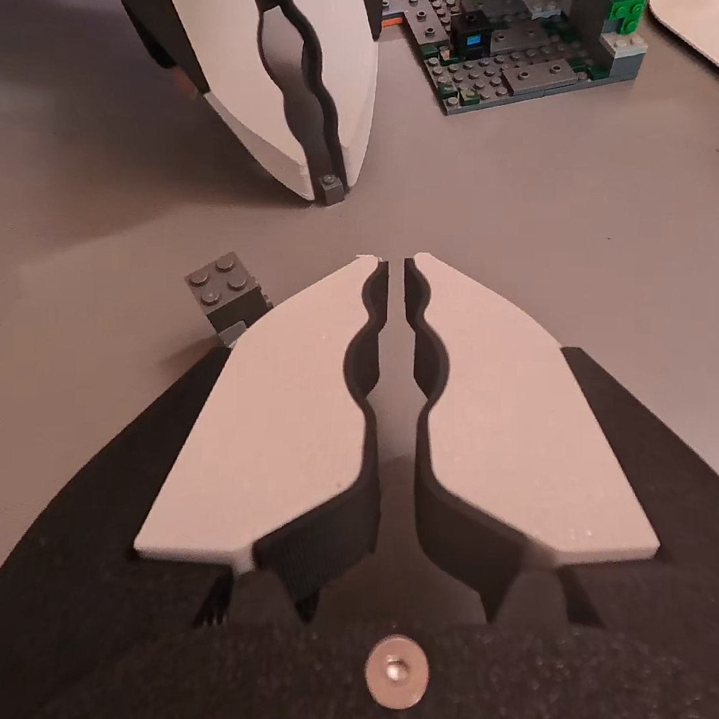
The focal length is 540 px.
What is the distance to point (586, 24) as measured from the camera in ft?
0.78

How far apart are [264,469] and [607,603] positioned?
0.04m

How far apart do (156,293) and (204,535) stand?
0.16 m

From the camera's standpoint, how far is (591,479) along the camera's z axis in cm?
7.2

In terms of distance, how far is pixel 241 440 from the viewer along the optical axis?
8.1cm

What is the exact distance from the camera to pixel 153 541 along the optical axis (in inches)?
2.74

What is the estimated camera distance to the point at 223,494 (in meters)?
0.07

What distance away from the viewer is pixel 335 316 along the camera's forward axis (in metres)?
0.10

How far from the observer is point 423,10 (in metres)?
0.27

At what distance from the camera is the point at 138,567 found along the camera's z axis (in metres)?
0.07

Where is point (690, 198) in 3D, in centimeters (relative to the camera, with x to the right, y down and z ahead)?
(13.4, -6.6, 20.2)

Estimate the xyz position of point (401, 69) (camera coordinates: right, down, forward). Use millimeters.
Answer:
(21, -148, 255)

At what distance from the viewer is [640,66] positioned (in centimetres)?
23.1

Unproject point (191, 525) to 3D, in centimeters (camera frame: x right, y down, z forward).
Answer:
(-2.0, 2.0, 7.1)
